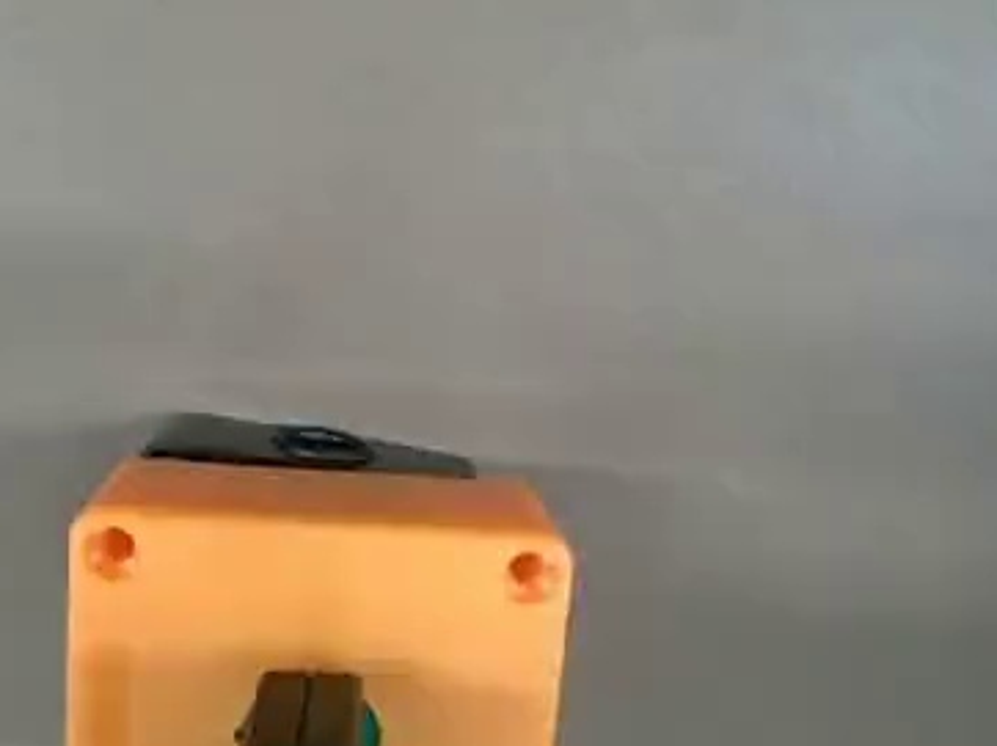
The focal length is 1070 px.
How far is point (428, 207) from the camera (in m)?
0.23
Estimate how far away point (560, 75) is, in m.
0.23
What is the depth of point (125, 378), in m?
0.24
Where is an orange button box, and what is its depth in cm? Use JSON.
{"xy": [150, 620], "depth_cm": 16.1}
